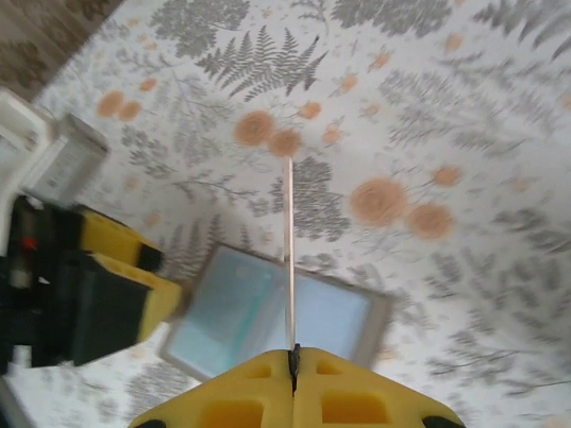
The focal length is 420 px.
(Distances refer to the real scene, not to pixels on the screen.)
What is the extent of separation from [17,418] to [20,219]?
0.742 feet

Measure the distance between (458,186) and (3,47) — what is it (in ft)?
2.03

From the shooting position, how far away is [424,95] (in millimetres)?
344

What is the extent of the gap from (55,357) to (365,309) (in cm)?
19.0

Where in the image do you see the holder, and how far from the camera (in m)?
(348, 321), 0.288 m

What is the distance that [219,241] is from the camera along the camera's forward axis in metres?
0.36

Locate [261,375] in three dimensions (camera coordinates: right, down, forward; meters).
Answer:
(-0.005, 0.031, 0.080)

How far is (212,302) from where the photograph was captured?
1.052 feet

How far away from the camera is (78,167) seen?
8.19 inches

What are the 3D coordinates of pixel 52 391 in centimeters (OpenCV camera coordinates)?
(-19.9, 15.1, 35.1)

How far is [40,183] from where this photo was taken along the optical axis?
0.20m

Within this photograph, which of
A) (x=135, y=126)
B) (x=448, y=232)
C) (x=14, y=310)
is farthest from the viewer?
(x=135, y=126)

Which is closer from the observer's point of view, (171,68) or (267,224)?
(267,224)

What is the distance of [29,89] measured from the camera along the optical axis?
0.61 metres

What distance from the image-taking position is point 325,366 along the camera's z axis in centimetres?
8.1

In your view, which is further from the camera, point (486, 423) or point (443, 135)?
point (443, 135)

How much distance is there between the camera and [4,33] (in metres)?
0.56

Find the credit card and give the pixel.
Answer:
(289, 246)

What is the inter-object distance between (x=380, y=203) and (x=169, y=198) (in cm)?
20.1
